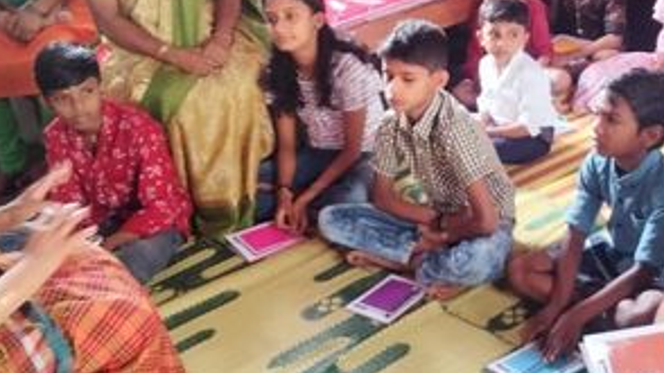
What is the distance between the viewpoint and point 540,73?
327 centimetres

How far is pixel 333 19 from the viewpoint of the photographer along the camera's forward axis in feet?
12.1

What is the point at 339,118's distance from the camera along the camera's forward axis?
3054mm

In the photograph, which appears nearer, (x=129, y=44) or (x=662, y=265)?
(x=662, y=265)

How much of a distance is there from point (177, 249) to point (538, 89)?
54.6 inches

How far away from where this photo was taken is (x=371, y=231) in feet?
9.16

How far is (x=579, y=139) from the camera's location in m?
3.52

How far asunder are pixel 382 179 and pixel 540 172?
81cm

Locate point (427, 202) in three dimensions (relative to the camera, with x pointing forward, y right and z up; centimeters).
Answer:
(272, 29, -5)

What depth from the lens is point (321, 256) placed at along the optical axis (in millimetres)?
2909

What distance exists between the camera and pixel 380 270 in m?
2.79

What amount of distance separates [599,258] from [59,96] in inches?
62.7

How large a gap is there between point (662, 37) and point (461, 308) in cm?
178

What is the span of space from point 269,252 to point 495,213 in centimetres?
79

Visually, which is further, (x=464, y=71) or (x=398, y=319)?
(x=464, y=71)

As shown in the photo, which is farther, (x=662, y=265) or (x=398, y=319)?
(x=398, y=319)

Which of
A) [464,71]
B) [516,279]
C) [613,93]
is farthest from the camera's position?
[464,71]

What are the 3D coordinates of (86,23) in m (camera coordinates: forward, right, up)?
(3.60, -0.94, 0.63)

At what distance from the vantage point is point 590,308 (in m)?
2.20

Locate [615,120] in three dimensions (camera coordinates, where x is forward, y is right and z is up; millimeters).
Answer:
(2131, 680, 157)

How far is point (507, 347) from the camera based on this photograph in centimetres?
237

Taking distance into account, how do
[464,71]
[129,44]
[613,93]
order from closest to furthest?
[613,93] < [129,44] < [464,71]

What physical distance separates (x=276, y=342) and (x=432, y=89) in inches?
32.0
